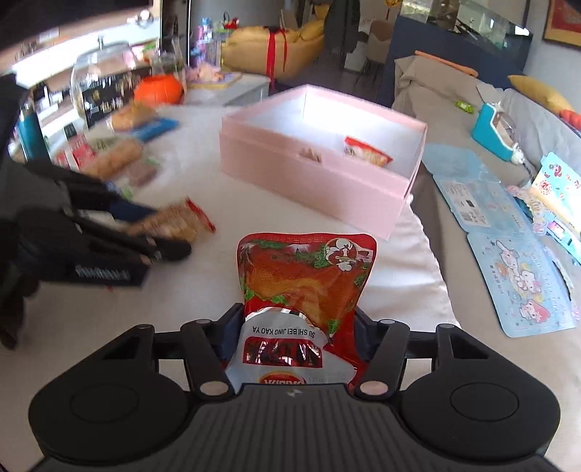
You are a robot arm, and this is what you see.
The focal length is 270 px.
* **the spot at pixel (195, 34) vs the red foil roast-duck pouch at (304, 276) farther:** the spot at pixel (195, 34)
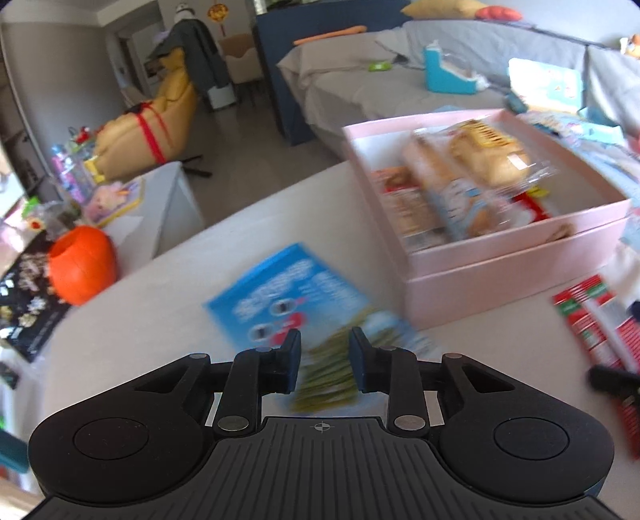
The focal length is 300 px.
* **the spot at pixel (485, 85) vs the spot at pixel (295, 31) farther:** the spot at pixel (295, 31)
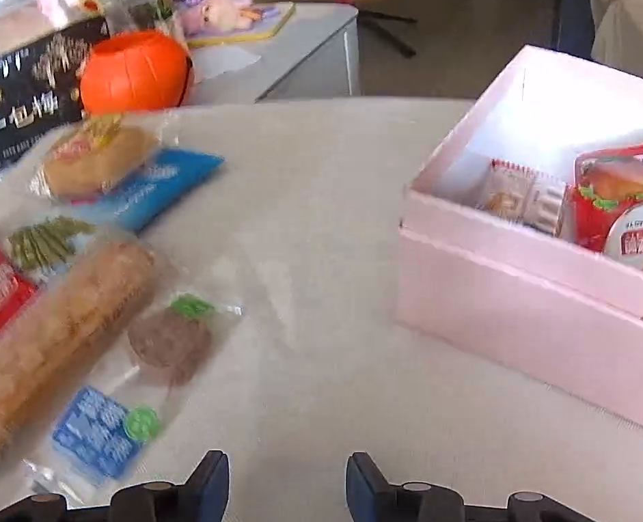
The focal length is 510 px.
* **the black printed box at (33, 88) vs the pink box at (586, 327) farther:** the black printed box
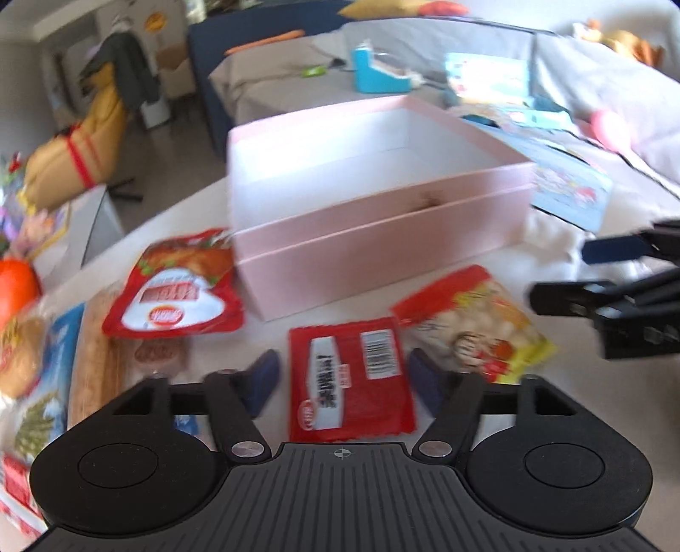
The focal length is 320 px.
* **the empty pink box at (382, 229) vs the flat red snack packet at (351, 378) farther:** the empty pink box
